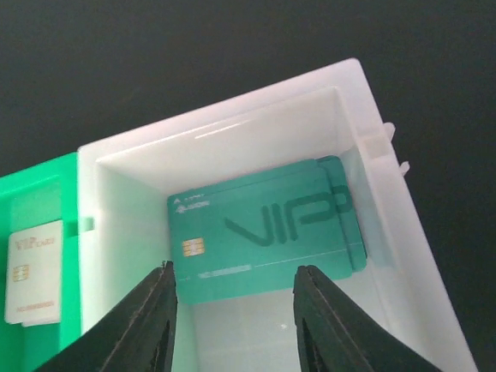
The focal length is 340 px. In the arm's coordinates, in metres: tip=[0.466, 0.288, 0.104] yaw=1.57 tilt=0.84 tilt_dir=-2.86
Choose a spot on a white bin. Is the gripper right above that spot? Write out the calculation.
White bin: at (317, 114)
Going straight down, the gripper lands at: (277, 285)
Error right in the image ≈ 0.027 m
Error up in the image ≈ 0.063 m
Image right, in the arm's axes = (cos(yaw), sin(yaw)) = (cos(1.57), sin(1.57)) = (0.001, 1.000)
Image up, in the arm's axes = (-sin(yaw), cos(yaw)) = (-1.000, 0.001)
Move = error right * image right + error up * image up = 0.027 * (0.001, 1.000) + 0.063 * (-1.000, 0.001) = (-0.063, 0.027) m
Target = tip + move = (0.466, 0.288) + (-0.063, 0.027) = (0.403, 0.315) m
Distance to move = sqrt((-0.063)^2 + 0.027^2) = 0.069 m
Lined up (within 0.02 m)? 0.069 >= 0.02, so no
